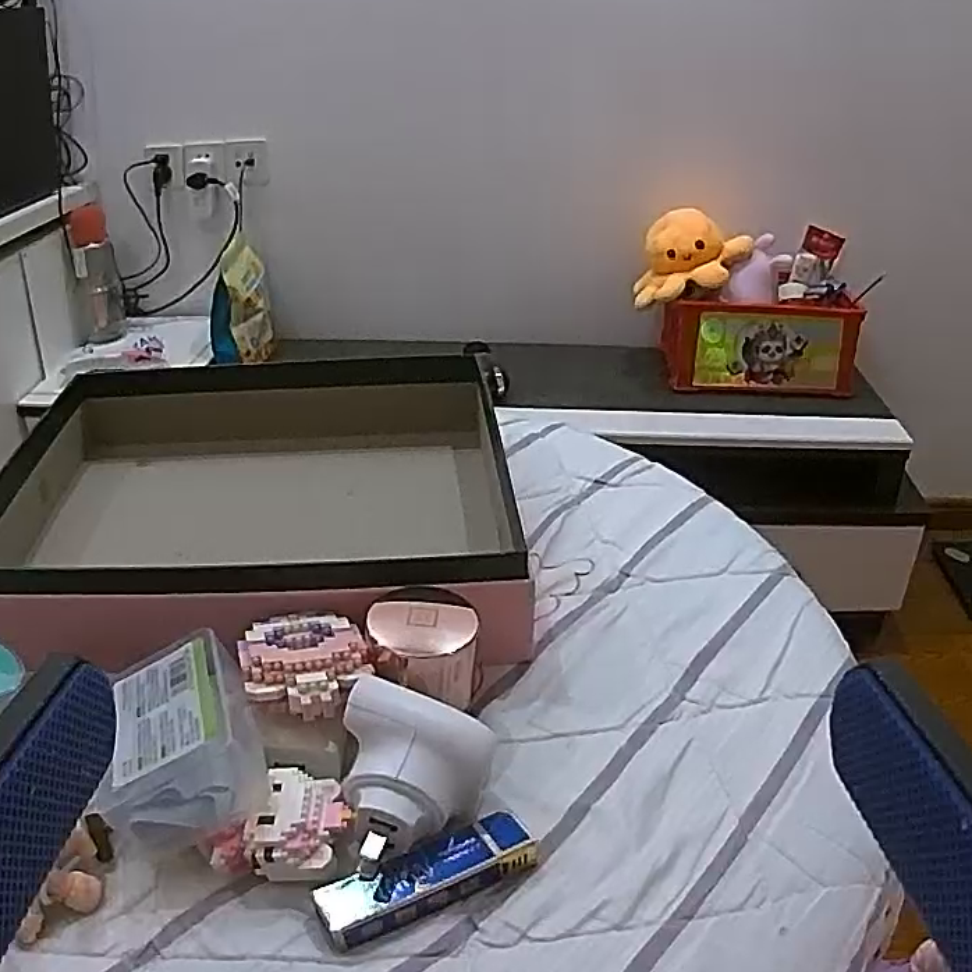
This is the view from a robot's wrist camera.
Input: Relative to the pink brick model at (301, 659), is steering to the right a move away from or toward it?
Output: Away from
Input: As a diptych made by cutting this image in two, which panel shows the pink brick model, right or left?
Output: Left
